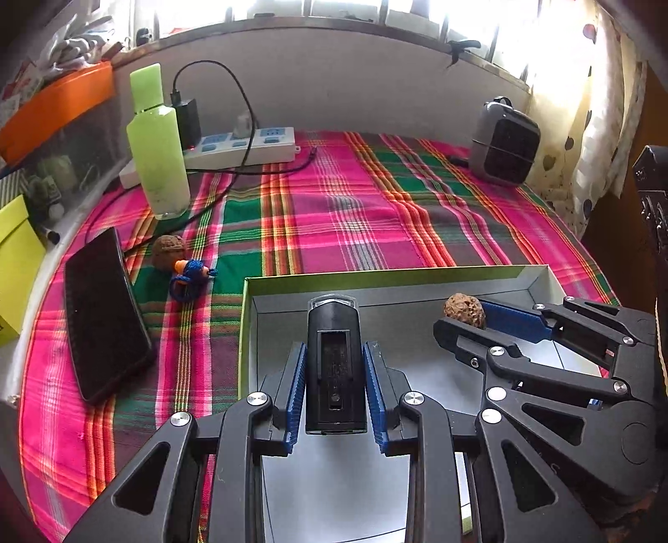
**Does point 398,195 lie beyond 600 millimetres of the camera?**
no

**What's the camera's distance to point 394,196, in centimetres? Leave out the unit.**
26.0

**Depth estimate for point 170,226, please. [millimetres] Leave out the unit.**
208

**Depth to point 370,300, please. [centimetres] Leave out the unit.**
16.5

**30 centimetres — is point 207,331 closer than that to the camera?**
yes

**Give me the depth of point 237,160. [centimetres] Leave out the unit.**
27.1

